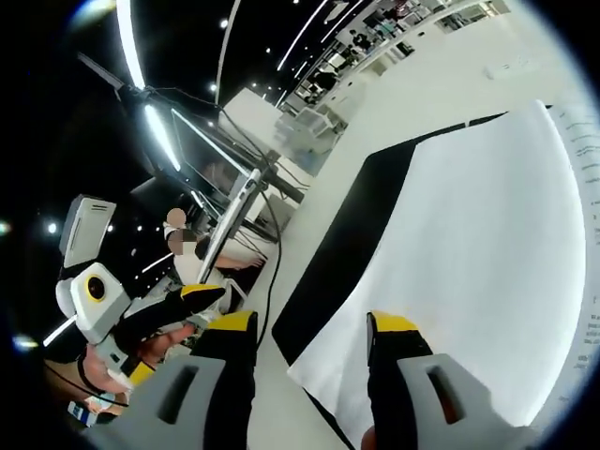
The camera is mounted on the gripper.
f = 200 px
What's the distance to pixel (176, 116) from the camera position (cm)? 30.4 cm
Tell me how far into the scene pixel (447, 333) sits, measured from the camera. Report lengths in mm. 82 mm
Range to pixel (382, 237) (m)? 0.185 m
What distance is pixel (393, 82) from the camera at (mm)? 446 mm
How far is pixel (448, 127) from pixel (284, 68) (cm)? 533.6 cm
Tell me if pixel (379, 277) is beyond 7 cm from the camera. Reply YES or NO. YES
